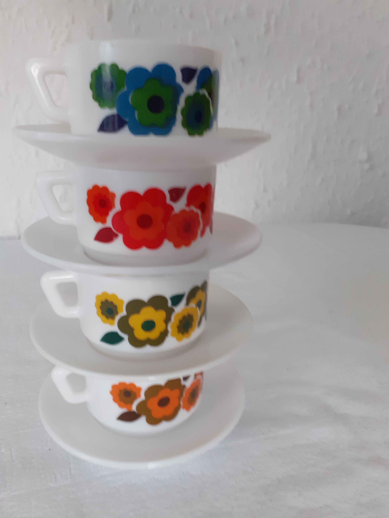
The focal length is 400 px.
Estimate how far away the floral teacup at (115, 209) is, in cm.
24.2
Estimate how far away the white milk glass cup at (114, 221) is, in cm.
24.2
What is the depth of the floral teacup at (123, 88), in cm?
22.0
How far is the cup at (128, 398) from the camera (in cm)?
27.4
